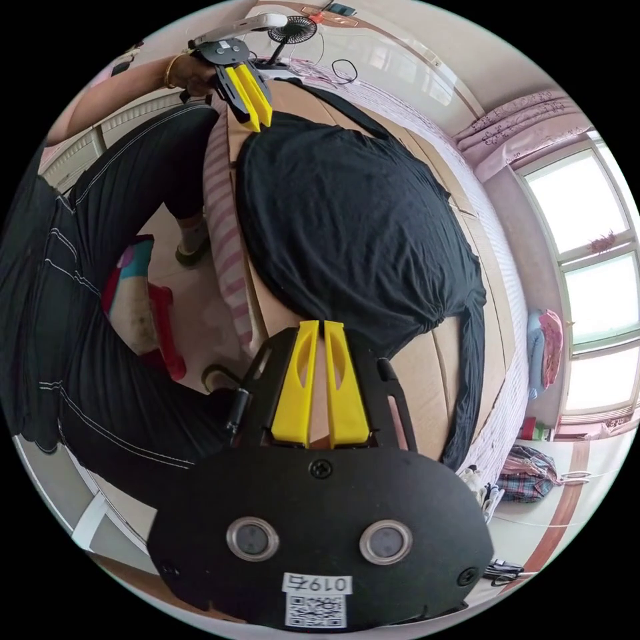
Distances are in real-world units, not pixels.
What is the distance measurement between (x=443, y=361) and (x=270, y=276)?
0.395 m

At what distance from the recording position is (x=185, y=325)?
2.592ft

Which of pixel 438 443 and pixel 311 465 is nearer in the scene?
pixel 311 465

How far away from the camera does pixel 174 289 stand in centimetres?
78.9

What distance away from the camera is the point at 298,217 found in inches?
10.38

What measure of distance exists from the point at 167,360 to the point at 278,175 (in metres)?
0.831

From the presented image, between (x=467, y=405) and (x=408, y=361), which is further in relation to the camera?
(x=467, y=405)

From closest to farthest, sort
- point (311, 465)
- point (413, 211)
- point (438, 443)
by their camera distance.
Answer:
point (311, 465)
point (438, 443)
point (413, 211)

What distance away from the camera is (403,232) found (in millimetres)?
359

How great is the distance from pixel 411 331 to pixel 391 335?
4.5 cm

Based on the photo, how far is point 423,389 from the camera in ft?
1.073

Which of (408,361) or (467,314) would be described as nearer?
(408,361)

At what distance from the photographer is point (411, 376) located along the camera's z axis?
316mm

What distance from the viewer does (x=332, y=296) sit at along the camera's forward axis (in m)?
0.262

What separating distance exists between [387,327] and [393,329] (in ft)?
0.037

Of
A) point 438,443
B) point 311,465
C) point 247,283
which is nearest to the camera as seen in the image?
point 311,465

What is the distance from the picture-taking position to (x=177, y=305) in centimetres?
78.6

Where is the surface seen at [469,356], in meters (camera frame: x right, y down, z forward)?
(0.408, 0.087, 0.415)

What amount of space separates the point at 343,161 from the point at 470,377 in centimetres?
63.1

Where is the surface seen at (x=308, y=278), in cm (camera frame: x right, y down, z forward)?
(-1.8, -6.3, 25.2)

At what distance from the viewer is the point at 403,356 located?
31.2 centimetres

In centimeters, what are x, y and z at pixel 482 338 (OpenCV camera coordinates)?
(52.7, 4.5, 47.8)

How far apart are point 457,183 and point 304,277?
3.891 feet
